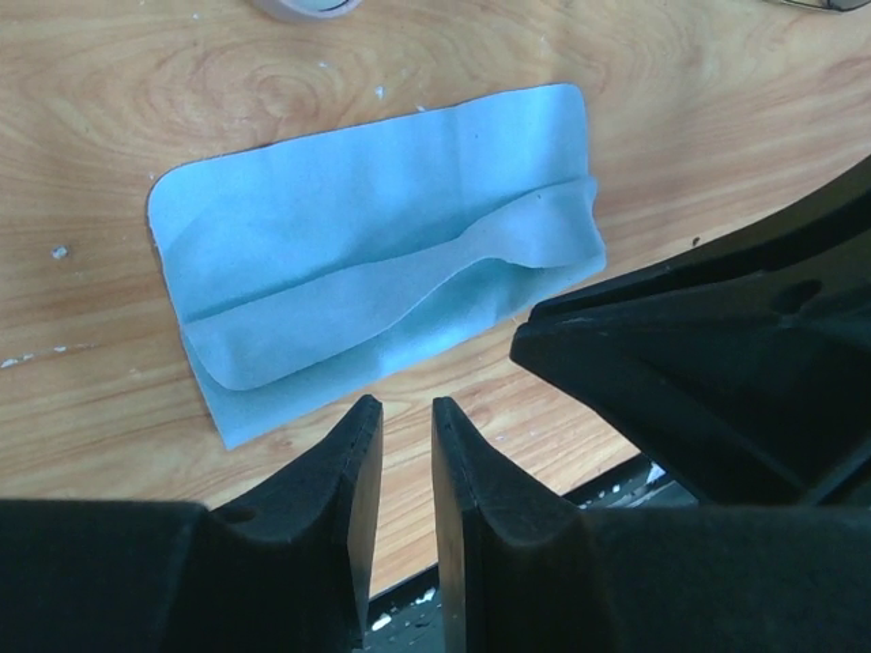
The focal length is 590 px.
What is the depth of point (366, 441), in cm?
11.0
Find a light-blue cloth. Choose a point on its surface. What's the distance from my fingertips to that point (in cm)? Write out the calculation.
Where the fingertips would meet: at (404, 405), depth ≈ 14.9 cm
Light-blue cloth: at (359, 241), depth ≈ 15.9 cm
Forward = object depth - fingertip depth = 15.9 - 14.9 = 1.0 cm
Right of the fingertips ≈ -1.2 cm
Down from the fingertips ≈ -4.3 cm
Distance = √(forward² + right² + down²) = √(1.0² + (-1.2)² + (-4.3)²) = 4.6 cm
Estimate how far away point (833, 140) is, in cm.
28.6
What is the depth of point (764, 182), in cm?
26.3
